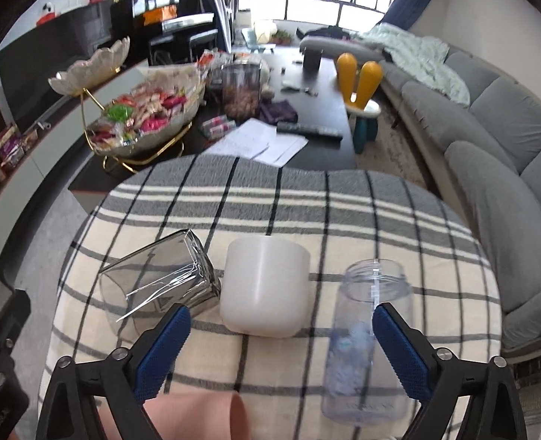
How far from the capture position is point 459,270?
20.9 cm

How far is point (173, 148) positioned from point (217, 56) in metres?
0.571

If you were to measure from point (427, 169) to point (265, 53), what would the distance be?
3.681 ft

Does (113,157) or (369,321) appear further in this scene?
(113,157)

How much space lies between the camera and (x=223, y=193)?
10.52 inches

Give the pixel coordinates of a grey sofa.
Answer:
[502, 134]

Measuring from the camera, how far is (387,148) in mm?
1199

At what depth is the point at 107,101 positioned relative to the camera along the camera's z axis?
3.873 ft

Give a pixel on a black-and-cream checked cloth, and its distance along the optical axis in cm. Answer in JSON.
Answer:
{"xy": [278, 208], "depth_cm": 25.5}

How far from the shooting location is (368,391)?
10.5 cm

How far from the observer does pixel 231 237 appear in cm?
23.2

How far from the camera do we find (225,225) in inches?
9.46

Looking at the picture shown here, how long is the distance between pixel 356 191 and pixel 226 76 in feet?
1.437

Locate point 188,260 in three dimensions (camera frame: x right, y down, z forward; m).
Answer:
(-0.061, 0.029, 0.161)

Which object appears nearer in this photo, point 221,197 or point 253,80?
point 221,197

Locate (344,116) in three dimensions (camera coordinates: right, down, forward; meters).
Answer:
(0.209, -0.303, 0.594)

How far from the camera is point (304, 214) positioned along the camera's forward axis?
0.822 ft

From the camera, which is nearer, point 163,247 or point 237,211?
point 163,247

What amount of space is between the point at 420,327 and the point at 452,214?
189 mm

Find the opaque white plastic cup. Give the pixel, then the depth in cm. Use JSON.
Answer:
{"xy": [265, 289], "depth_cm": 14.7}
